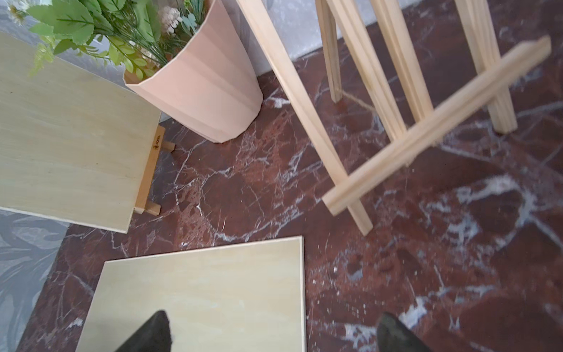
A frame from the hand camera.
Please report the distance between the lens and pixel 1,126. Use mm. 370 mm
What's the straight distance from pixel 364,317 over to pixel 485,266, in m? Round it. 0.12 m
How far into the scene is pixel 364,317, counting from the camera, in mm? 258 mm
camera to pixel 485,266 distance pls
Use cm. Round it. 23 cm
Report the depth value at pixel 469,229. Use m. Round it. 0.25 m
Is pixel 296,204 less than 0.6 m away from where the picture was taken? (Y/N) Y
